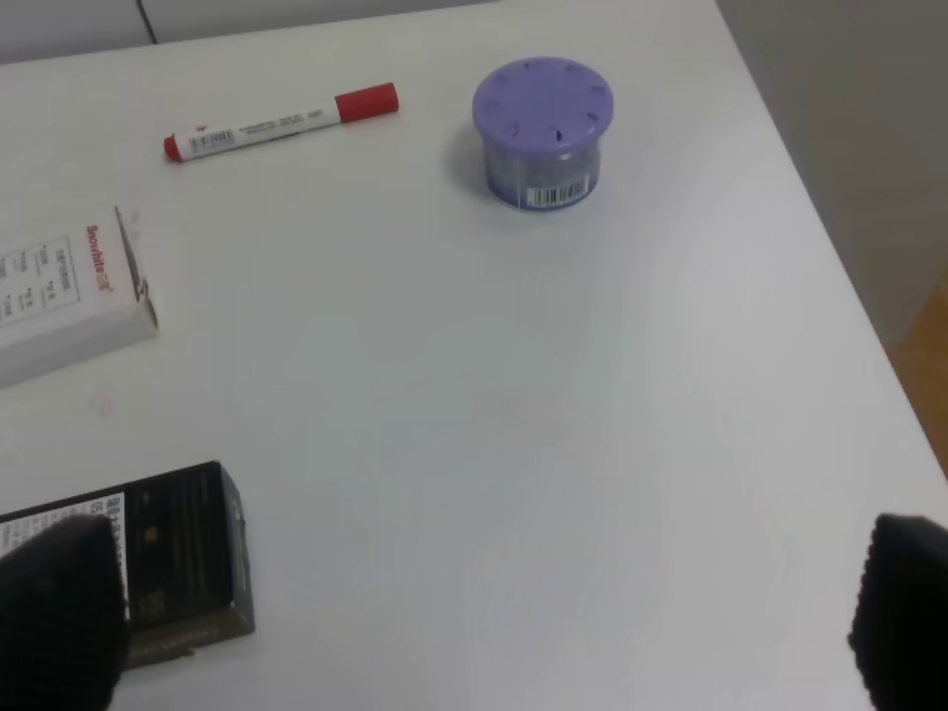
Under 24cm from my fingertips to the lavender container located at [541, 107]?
Nope.
